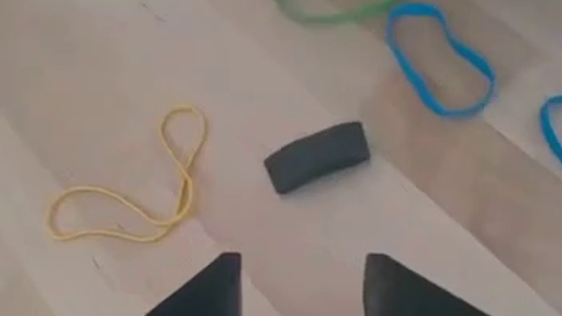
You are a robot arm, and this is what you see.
- I'm trying to tell which is farther from the camera, the surface at 462,142 or the surface at 246,57. Tell me briefly.
- The surface at 246,57.
- How far into the scene is the surface at 413,245, counting from the camera? Tell me briefly.
- Looks like 25.2cm.
- How far off is the surface at 337,53 from whoever took this picture? Tell me briefly.
- Somewhere near 29.4cm.
- Find the depth of the surface at 511,10. Tell me briefly.
- Roughly 28.2cm from the viewpoint.
- Give the 3D distance separating the surface at 462,142 and the surface at 413,245. Answer in a sentence.
- The distance is about 5.8cm.
